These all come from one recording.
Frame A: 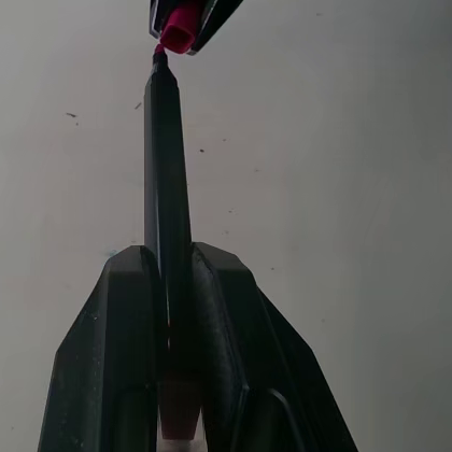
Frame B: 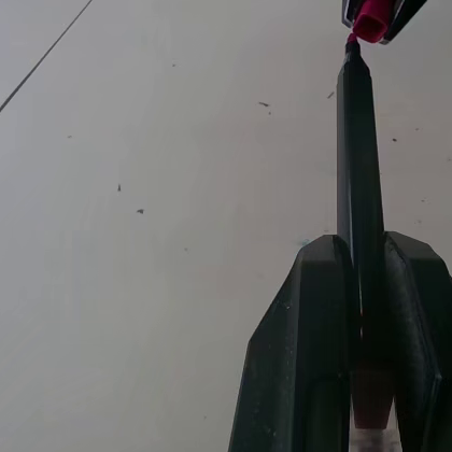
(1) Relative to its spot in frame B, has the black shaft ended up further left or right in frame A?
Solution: left
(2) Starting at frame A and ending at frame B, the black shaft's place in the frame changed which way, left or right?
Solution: right
